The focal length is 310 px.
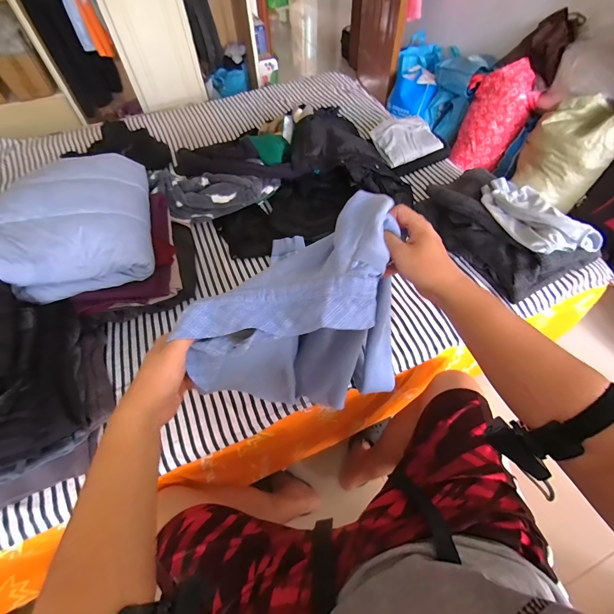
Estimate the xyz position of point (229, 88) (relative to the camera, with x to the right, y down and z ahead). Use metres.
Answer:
(-0.527, -1.493, 2.114)

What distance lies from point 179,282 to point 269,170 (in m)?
0.45

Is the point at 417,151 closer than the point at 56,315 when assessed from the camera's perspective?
No

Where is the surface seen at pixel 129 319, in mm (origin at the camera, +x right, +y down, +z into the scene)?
(-450, 31, 785)

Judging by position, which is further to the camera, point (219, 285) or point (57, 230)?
point (219, 285)

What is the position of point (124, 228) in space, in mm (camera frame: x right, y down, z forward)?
(-370, -158, 627)

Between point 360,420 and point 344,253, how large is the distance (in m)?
0.56

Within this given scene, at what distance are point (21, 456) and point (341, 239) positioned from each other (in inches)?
24.10

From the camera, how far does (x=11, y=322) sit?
20.48 inches

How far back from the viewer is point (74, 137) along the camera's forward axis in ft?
4.39

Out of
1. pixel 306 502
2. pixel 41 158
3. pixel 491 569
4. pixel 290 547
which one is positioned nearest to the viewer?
pixel 491 569

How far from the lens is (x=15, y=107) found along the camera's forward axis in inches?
67.82

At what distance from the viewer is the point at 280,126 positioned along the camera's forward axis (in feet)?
3.64

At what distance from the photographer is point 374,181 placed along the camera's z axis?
0.96 metres

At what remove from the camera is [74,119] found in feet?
5.87

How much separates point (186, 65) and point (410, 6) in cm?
134.2

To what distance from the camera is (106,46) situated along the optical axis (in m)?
1.64

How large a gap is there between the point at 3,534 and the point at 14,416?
231mm

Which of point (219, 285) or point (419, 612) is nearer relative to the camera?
point (419, 612)

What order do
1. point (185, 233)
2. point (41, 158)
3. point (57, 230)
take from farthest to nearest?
point (41, 158)
point (185, 233)
point (57, 230)

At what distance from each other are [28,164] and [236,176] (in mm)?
949

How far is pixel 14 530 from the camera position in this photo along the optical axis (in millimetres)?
539

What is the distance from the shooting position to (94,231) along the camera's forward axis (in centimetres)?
60.8
